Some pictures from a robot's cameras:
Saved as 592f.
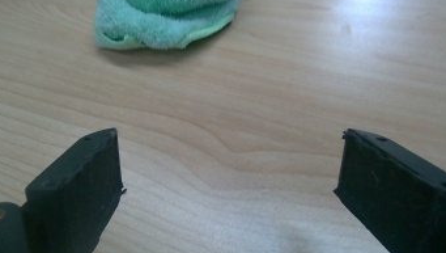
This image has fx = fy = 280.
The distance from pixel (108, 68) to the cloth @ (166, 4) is 6.6 centimeters.
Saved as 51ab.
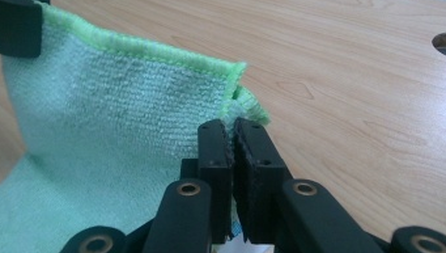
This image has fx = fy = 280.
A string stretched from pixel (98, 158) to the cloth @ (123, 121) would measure 3.7 centimeters.
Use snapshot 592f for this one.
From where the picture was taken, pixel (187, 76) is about 20.5 centimeters away.
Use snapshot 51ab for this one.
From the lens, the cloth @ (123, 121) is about 11.1 centimeters away.
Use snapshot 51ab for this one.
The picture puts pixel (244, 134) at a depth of 9.4 centimeters.
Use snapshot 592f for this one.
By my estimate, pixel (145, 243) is 13.5 centimeters from the camera.
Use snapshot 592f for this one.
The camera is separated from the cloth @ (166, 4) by 21.1 centimeters.
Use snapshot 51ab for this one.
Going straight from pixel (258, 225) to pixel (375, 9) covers 31.2 centimeters.
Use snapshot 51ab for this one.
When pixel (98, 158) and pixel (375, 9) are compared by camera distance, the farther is pixel (375, 9).
